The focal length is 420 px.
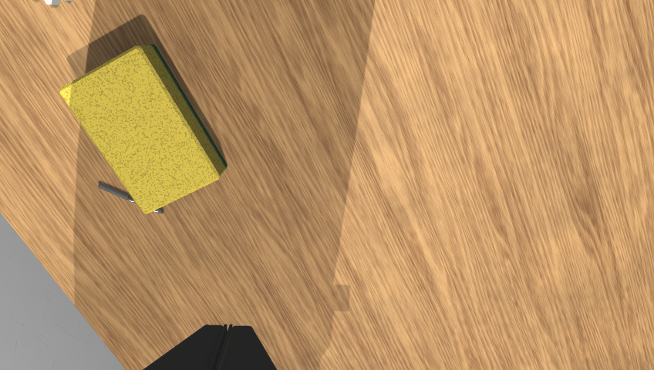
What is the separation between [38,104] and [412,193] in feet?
1.014

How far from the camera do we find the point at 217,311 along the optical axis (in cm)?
40.2

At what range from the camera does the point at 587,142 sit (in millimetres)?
343

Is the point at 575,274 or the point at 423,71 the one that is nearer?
the point at 423,71

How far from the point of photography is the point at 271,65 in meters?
0.323

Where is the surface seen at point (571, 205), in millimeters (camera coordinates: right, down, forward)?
(209, 17, 362)

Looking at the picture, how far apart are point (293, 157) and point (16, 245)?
2.264ft

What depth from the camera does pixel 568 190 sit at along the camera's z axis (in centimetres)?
35.7

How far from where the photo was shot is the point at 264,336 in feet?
1.350

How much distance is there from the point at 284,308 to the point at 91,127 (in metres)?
0.226

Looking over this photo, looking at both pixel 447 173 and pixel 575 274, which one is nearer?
pixel 447 173

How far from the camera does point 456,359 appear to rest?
42.0cm

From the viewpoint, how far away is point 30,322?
73.0cm

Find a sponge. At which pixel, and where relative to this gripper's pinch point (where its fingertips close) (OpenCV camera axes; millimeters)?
(145,127), offset (-103, -90, 181)

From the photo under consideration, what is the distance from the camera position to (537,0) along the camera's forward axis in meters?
0.306

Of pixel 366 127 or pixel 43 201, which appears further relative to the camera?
pixel 43 201

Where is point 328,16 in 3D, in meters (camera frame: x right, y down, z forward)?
(0.001, -0.124, 0.311)

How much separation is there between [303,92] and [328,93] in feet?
0.063
